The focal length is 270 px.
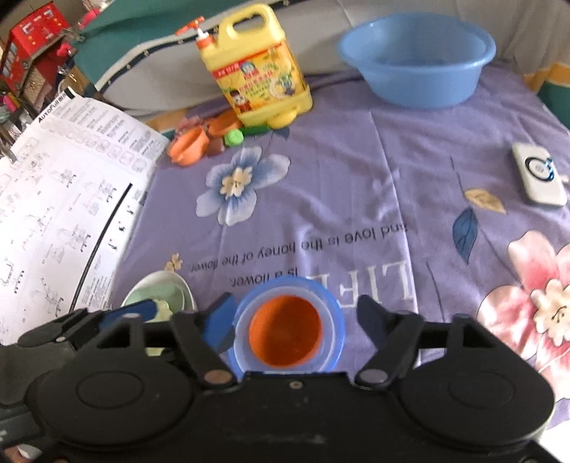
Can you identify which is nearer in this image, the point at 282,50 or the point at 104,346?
the point at 104,346

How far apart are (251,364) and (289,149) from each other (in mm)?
327

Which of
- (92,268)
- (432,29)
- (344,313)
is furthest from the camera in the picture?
(92,268)

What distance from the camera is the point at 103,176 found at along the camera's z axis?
1.691ft

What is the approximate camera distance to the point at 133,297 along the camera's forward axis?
1.140 feet

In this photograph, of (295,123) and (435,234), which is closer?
(435,234)

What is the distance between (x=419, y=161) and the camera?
0.300m

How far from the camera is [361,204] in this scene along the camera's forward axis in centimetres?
30.0

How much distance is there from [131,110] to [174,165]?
0.297m

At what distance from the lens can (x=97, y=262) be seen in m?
0.441

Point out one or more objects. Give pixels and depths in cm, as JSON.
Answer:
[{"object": "orange bowl", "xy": [285, 329], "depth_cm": 22.6}, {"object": "blue bowl", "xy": [333, 313], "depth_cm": 20.2}, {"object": "purple flowered cloth", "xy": [338, 185], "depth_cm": 32.9}]

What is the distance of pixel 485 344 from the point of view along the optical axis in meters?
0.066

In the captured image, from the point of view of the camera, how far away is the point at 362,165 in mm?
334

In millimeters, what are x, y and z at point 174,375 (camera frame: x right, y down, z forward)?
(-29, 34, 52)

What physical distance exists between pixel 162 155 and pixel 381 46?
0.624 meters

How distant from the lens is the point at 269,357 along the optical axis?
20.8cm

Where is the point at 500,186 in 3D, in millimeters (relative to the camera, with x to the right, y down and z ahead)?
(236, -56, 232)

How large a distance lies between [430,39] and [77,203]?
0.841 meters
